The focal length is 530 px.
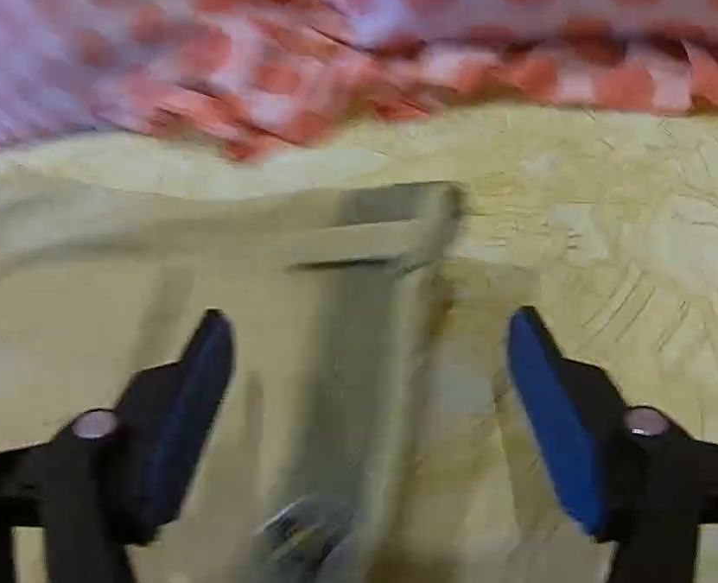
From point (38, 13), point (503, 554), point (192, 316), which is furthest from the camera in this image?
point (38, 13)

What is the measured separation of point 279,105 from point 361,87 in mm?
36

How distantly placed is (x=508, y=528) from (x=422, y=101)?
0.503 feet

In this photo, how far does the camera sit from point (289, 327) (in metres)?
0.154

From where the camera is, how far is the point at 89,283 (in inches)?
7.72

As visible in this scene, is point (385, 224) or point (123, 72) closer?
point (385, 224)

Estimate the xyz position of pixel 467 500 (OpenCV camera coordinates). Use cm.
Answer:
(2.4, 4.8, 11.3)

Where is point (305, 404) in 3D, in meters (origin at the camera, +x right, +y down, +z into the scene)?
(-0.014, 0.030, 0.139)

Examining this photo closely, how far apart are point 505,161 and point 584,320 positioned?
0.206 ft

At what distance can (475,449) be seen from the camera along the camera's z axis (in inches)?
4.68

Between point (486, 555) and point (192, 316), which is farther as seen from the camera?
point (192, 316)

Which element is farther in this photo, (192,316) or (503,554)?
(192,316)

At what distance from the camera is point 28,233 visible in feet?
0.767

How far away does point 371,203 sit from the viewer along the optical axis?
167 mm

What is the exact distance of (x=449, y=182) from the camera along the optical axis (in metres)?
0.162

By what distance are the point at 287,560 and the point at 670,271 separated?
0.120 metres

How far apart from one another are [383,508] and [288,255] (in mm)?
87

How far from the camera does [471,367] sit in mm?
130

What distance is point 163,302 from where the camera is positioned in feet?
0.579

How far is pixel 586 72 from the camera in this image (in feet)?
0.567

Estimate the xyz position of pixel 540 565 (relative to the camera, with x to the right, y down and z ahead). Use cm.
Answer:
(3.8, 6.1, 9.9)

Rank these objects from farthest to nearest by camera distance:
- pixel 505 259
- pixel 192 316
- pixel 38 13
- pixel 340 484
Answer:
pixel 38 13
pixel 192 316
pixel 505 259
pixel 340 484

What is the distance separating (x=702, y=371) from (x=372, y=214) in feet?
0.349
